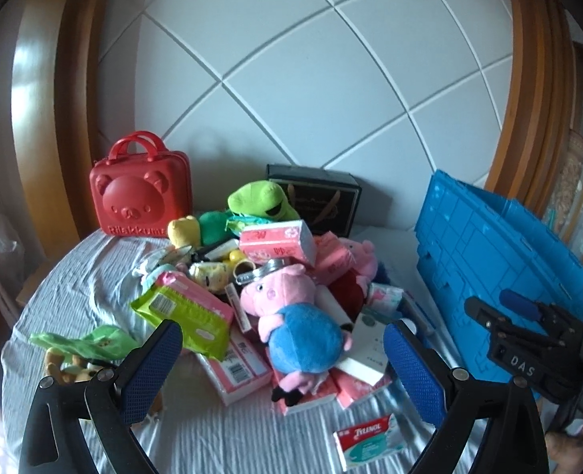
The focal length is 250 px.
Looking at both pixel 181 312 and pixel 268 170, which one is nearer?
pixel 181 312

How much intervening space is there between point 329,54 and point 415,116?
0.345 metres

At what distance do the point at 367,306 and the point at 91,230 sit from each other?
3.134 feet

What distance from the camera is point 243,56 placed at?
1.862 feet

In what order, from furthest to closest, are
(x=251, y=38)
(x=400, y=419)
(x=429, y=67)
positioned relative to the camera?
(x=429, y=67) > (x=251, y=38) > (x=400, y=419)

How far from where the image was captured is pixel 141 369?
0.069 m

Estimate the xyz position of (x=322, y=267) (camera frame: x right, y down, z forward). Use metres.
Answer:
(0.057, 0.055, 0.440)

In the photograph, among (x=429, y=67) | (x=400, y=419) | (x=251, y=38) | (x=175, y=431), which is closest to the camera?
(x=175, y=431)

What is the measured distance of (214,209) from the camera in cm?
82.8

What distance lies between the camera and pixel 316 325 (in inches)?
12.48

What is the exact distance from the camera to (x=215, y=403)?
1.016ft

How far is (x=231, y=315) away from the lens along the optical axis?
376 millimetres

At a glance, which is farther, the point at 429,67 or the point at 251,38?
the point at 429,67

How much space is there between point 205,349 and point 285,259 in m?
0.192

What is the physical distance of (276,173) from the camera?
672mm

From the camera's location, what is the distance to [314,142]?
0.732 metres

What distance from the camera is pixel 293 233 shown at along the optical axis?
0.392 metres

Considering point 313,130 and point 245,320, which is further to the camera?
point 313,130

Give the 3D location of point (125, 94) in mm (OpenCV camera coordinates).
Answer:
(-535, -475, 569)

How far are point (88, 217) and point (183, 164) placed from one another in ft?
1.610

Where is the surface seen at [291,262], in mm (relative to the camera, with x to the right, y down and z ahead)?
(0, 44, 423)

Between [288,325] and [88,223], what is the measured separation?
0.856 metres

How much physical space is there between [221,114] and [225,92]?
0.072m
